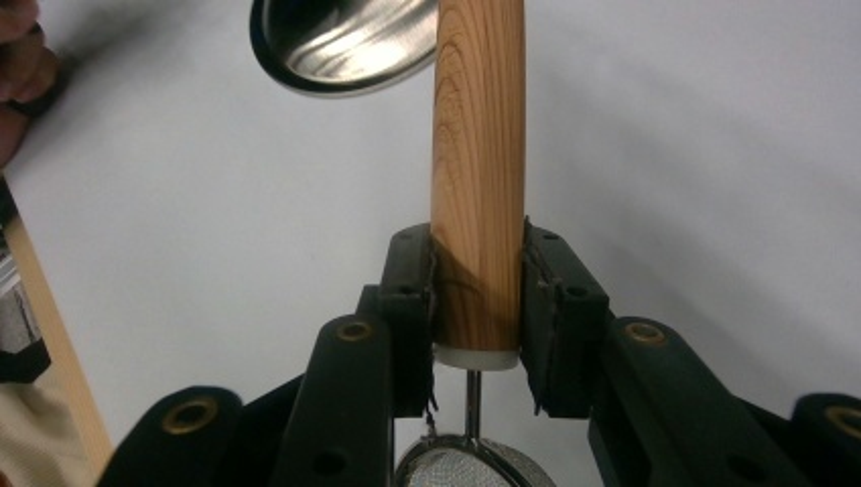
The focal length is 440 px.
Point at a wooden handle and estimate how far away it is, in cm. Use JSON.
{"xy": [480, 106], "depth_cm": 9.6}
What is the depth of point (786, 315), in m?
0.146
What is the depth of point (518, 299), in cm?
9.6
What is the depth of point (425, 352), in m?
0.079
